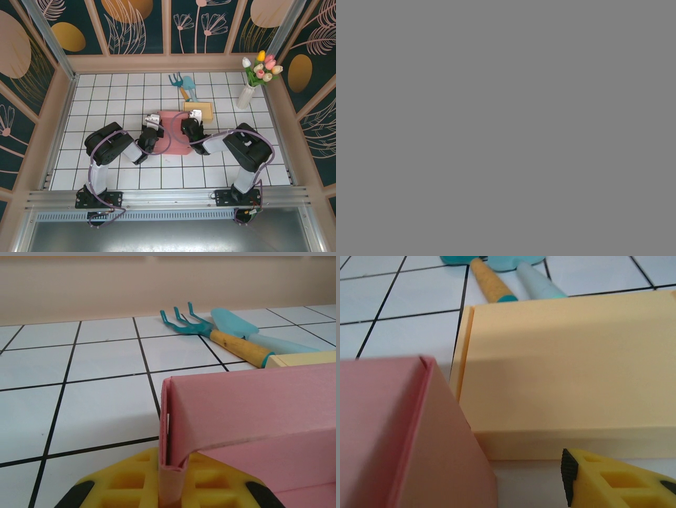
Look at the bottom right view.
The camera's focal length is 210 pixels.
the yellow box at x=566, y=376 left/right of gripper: right
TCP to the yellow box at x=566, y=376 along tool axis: 0.034 meters
